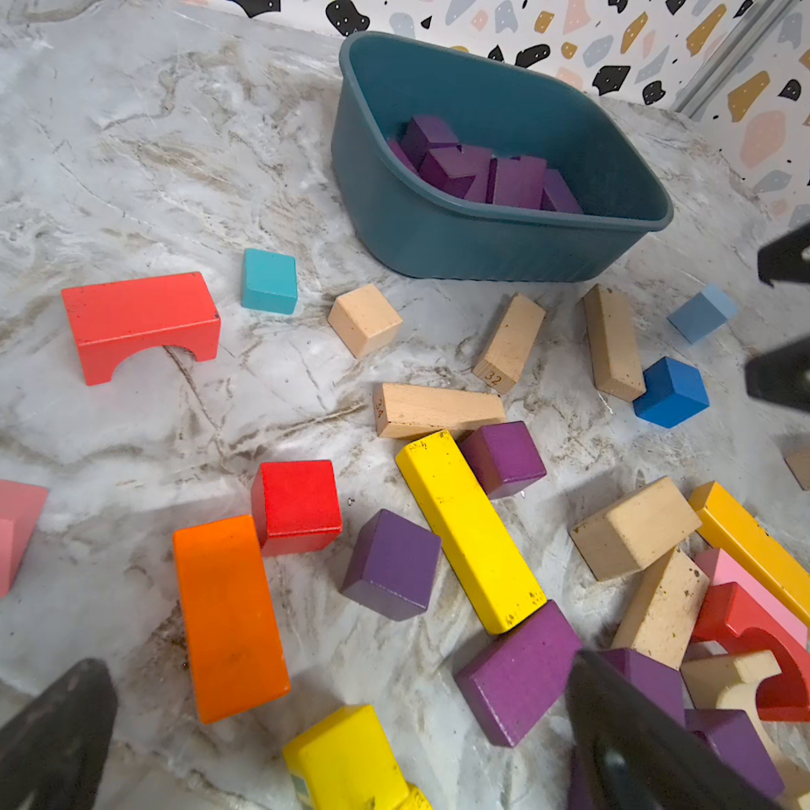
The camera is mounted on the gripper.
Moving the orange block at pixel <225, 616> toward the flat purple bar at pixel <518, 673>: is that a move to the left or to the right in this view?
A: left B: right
B: right
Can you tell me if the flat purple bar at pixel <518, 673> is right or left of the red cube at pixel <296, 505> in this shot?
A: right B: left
A: right
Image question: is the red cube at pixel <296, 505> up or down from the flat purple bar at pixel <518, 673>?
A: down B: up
B: up
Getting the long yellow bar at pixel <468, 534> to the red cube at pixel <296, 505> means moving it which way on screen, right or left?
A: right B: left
B: left
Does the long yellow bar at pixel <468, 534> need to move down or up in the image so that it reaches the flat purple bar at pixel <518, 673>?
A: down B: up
A: down
